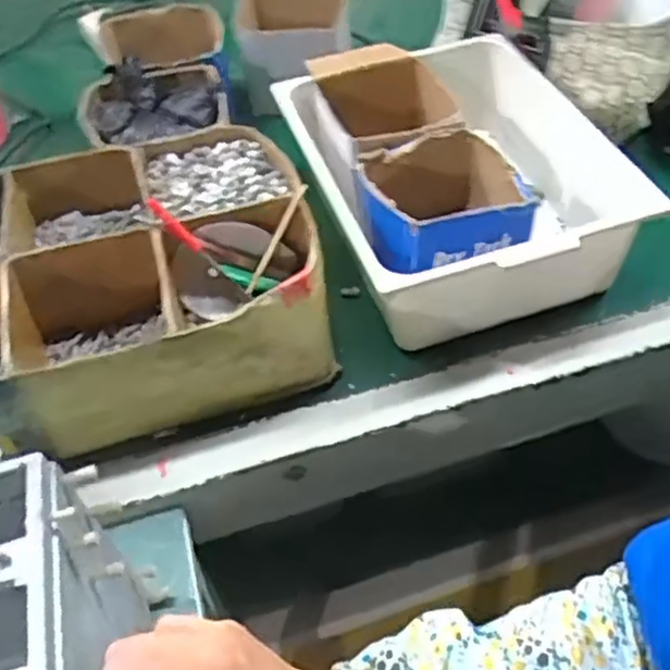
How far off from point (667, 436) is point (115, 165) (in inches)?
43.99

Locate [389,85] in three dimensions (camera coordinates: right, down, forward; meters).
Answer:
(0.063, -0.283, 0.836)

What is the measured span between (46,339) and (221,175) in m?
0.228

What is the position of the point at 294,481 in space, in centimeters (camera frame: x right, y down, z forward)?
(-3.4, 13.0, 67.7)

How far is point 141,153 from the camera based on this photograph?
768 mm

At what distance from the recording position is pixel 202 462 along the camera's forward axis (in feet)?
2.158

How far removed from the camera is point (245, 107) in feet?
3.282

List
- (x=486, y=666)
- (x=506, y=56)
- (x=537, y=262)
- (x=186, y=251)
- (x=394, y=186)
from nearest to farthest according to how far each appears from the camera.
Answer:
(x=486, y=666) → (x=537, y=262) → (x=186, y=251) → (x=394, y=186) → (x=506, y=56)

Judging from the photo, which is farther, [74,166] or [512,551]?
[512,551]

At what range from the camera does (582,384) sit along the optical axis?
0.697 metres

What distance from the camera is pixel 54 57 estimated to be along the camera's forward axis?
3.886ft

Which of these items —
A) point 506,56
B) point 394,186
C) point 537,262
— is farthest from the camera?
point 506,56

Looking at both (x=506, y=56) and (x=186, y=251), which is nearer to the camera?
(x=186, y=251)

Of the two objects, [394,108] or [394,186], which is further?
[394,108]

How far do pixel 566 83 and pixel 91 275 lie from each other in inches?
23.43

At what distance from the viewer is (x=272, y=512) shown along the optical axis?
0.698 metres

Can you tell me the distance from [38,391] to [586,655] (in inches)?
17.54

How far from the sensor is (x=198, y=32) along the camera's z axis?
1011 millimetres

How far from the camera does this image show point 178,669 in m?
0.330

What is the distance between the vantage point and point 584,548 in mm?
1247

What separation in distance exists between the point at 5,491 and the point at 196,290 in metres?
0.297

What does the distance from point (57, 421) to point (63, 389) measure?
33 millimetres

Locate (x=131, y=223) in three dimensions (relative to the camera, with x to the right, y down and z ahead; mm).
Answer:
(-210, -117, 803)
